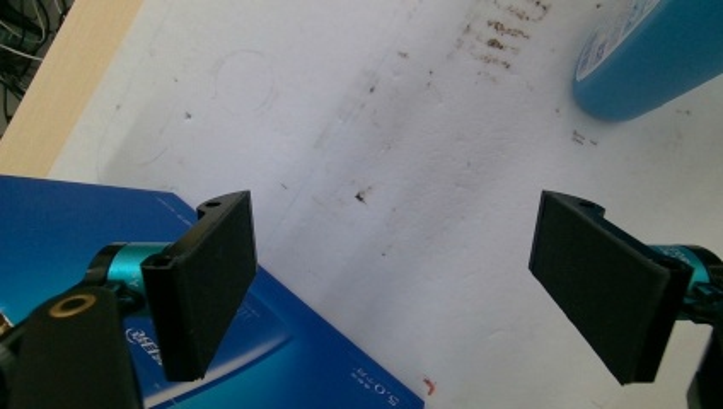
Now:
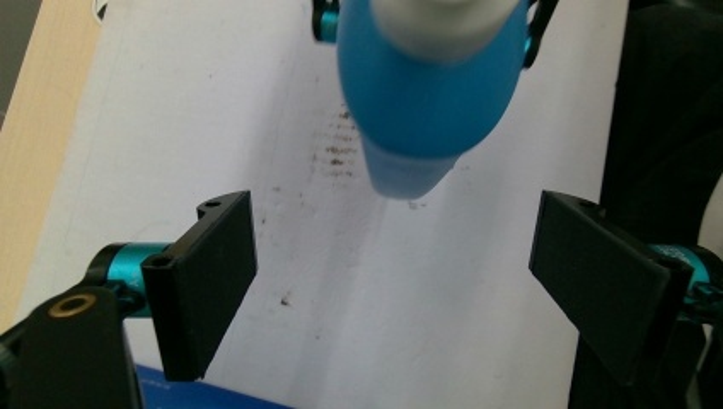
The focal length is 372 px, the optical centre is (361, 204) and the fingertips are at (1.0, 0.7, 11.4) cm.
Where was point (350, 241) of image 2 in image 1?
[472, 153]
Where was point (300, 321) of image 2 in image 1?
[371, 226]
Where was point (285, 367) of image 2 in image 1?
[331, 270]
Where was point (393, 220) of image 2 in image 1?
[541, 148]
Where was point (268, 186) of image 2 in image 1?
[393, 48]
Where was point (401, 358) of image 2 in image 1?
[477, 323]
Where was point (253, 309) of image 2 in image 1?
[319, 190]
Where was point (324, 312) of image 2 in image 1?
[403, 228]
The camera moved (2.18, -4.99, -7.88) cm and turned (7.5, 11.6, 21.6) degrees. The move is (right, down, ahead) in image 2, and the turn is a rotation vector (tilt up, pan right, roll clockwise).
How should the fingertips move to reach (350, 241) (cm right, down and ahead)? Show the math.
Match in image 1: (472, 153)
Lens distortion: small
Without the rotation = (472, 153) rotated by (-7.5, -11.6, -21.6) degrees = (378, 180)
Parallax in y = 180 − 241 = -61 px
Pixels from centre = 180 − 204 = -24 px
Depth = (focal length × move down − pixels from centre × move ahead) ÷ parallax = (372 × (-4.99) − (-24) × (-7.88)) ÷ (-61) = (-1856.28 − 189.12) ÷ (-61) = -2045.4 ÷ (-61) = 33.5 cm
Right of the camera = (x − centre x) × depth ÷ focal length = (350 − 361) × 33.5 ÷ 372 = -1.0 cm
Down from the camera = (y − centre y) × depth ÷ focal length = (241 − 204) × 33.5 ÷ 372 = 3.3 cm
Offset = (right, down, depth) − fingertips = (-1.0, 3.3, 33.5) − (1.0, 0.7, 11.4) = (-2.0, 2.6, 22.1) cm
Between the fingers? no
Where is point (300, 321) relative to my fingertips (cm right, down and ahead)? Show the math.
Match in image 1: (371, 226)
Lens distortion: small
Without the rotation = (371, 226) rotated by (-7.5, -11.6, -21.6) degrees = (313, 284)
Parallax in y = 284 − 321 = -37 px
Pixels from centre = 284 − 204 = 80 px
Depth = (focal length × move down − pixels from centre × move ahead) ÷ parallax = (372 × (-4.99) − 80 × (-7.88)) ÷ (-37) = (-1856.28 − (-630.4)) ÷ (-37) = -1225.88 ÷ (-37) = 33.1 cm
Right of the camera = (x − centre x) × depth ÷ focal length = (300 − 361) × 33.1 ÷ 372 = -5.4 cm
Down from the camera = (y − centre y) × depth ÷ focal length = (321 − 204) × 33.1 ÷ 372 = 10.4 cm
Offset = (right, down, depth) − fingertips = (-5.4, 10.4, 33.1) − (1.0, 0.7, 11.4) = (-6.4, 9.7, 21.7) cm
Between the fingers? no
